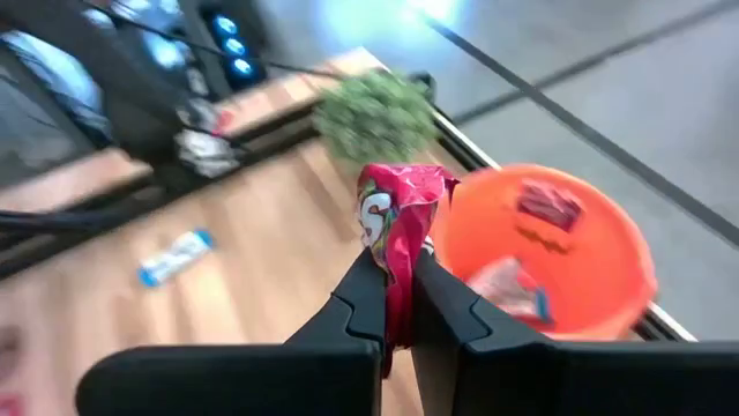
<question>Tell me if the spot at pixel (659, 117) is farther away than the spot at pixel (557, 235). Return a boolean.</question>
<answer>True</answer>
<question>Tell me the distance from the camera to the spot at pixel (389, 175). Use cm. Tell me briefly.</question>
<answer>Somewhere near 10.3 centimetres.</answer>
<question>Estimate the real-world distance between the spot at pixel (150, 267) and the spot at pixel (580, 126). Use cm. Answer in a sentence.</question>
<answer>It comes to 183.7 centimetres.</answer>
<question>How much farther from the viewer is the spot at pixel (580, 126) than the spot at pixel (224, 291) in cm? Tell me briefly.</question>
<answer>127.7 centimetres behind.</answer>
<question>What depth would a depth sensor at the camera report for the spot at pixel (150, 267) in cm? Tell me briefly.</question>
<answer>47.9 centimetres or so.</answer>
